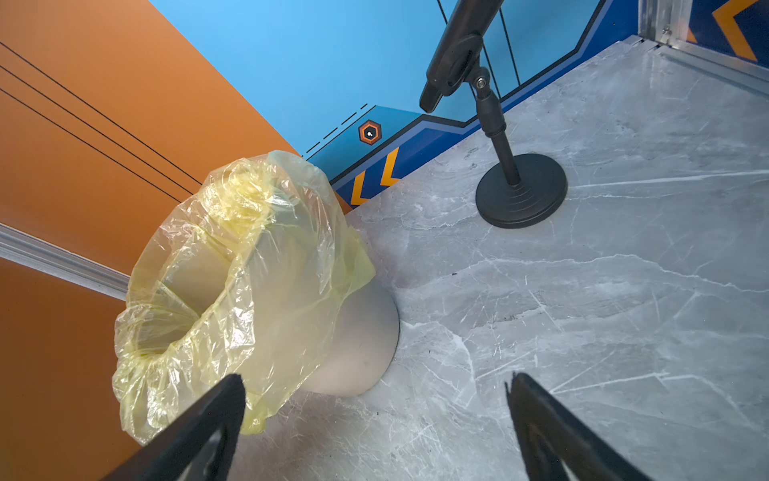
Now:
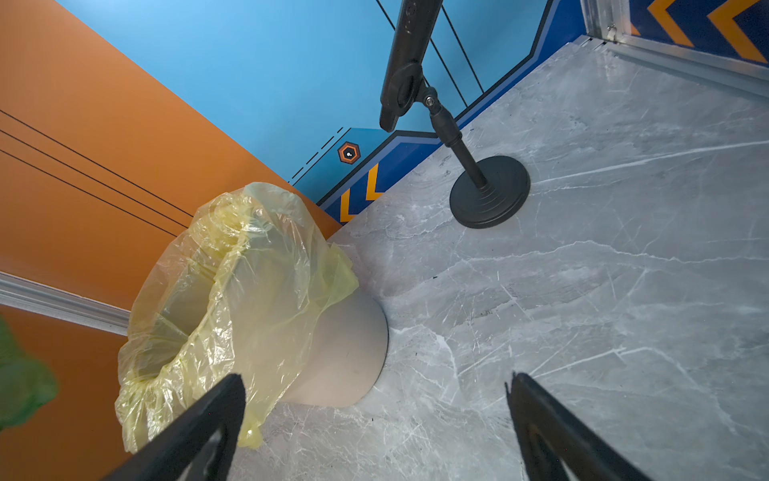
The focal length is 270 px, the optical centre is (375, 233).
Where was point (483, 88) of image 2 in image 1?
[520, 80]
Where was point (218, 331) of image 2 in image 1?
[237, 311]
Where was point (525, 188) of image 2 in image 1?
[562, 191]
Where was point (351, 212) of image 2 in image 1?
[363, 195]
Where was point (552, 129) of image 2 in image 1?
[595, 131]
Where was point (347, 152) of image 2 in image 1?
[368, 131]
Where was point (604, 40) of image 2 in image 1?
[658, 43]
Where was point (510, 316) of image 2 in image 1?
[537, 324]
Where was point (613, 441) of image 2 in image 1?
[650, 470]
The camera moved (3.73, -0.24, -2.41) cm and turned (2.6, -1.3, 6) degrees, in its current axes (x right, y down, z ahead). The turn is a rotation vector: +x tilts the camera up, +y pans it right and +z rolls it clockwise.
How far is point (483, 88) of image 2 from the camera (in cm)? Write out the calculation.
In image 1: (520, 80)
Lens distortion: small, but non-square pixels can throw off triangulation
Depth by eye ≈ 50.2 cm
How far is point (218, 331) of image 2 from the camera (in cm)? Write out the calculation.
In image 1: (237, 311)
Lens distortion: small
Corrected for the turn = (237, 311) rotated by (-2.6, 1.3, -6) degrees = (252, 337)
Disparity in x = 252 − 218 = 34 px
Pixels from centre = 252 − 375 = -123 px
Depth = (focal length × move right − pixels from centre × move ahead) ÷ disparity = (270 × 3.73 − (-123) × (-2.41)) ÷ 34 = (1007.1 − 296.43) ÷ 34 = 710.67 ÷ 34 = 20.9 cm
